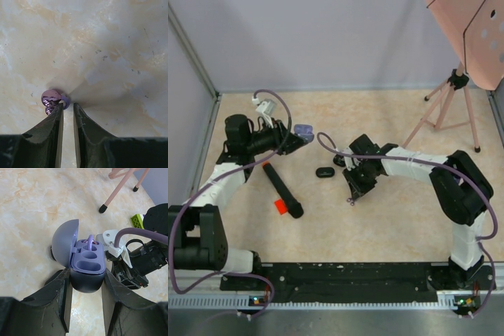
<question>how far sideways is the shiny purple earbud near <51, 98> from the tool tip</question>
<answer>1.7 centimeters to the left.</answer>
